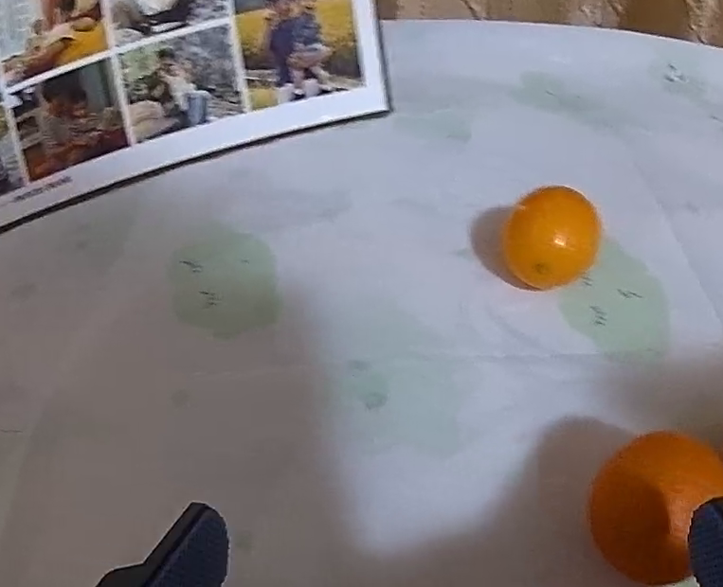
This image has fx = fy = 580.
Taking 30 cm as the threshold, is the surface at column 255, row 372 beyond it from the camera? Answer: Nope
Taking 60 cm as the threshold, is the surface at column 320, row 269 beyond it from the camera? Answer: Nope
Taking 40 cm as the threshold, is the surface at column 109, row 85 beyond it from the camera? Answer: Nope
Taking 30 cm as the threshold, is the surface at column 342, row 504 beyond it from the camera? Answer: Nope
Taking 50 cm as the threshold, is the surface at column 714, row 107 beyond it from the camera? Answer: Nope
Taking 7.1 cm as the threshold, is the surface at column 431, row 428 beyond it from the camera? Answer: Yep
